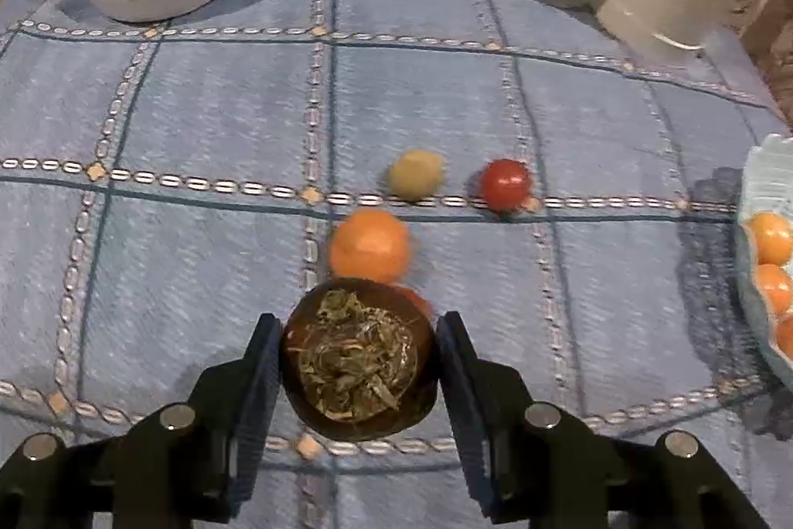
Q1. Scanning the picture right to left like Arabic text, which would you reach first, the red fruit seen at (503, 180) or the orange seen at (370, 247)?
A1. The red fruit

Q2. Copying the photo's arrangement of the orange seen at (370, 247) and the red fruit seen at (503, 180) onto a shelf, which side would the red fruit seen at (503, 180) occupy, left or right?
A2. Right

